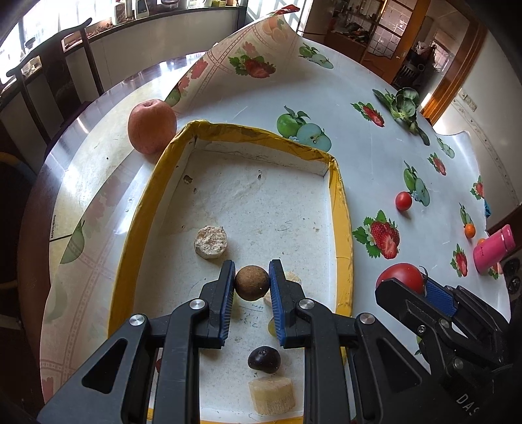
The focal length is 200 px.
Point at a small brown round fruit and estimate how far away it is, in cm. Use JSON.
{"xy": [253, 280], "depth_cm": 10.8}
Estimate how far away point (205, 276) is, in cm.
17.8
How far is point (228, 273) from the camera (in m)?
0.104
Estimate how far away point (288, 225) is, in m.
0.216
